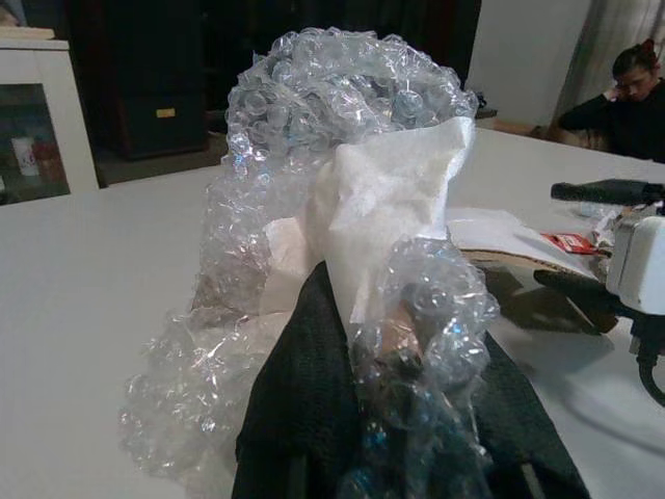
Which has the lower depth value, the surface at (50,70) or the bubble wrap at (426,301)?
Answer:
the bubble wrap at (426,301)
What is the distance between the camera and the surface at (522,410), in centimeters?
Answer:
6cm
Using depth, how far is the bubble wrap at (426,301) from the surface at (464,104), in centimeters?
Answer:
7cm
